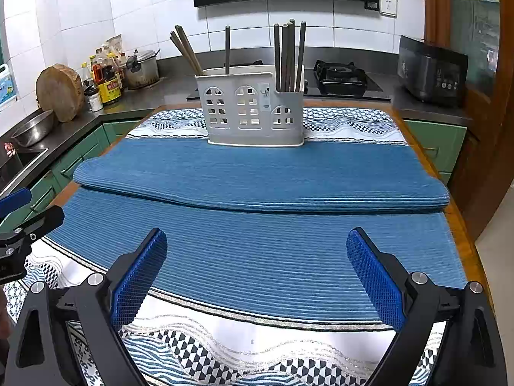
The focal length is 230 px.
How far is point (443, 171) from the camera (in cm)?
72.6
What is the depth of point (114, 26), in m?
1.10
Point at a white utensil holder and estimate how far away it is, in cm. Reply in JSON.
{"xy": [244, 108], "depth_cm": 40.7}
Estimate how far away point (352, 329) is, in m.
0.17
